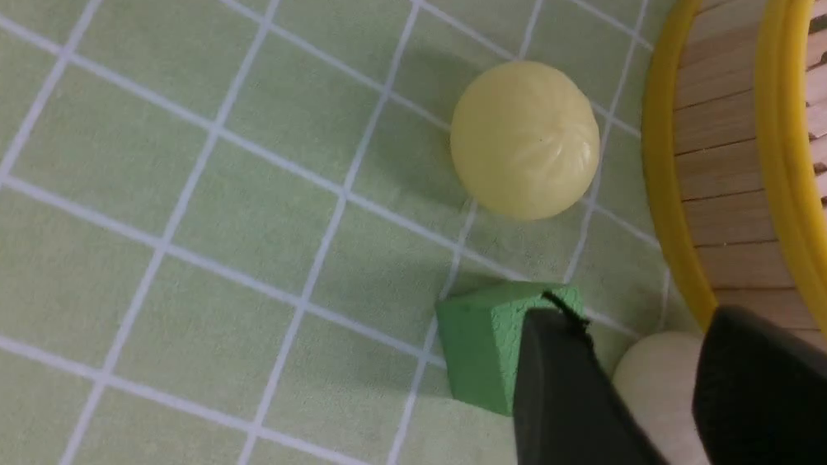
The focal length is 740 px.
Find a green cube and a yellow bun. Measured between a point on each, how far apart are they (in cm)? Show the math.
Green cube: pixel (480, 315), depth ≈ 23.3 cm
Yellow bun: pixel (523, 138), depth ≈ 24.7 cm
Difference in the image plane ≈ 5.9 cm
Depth difference = 24.7 − 23.3 = 1.4 cm
Total distance = √(difference in the image plane² + depth difference²) = √(5.9² + 1.4²) = 6.1 cm
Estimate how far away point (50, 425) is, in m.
0.20
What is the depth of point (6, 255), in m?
0.20
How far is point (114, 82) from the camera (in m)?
0.22
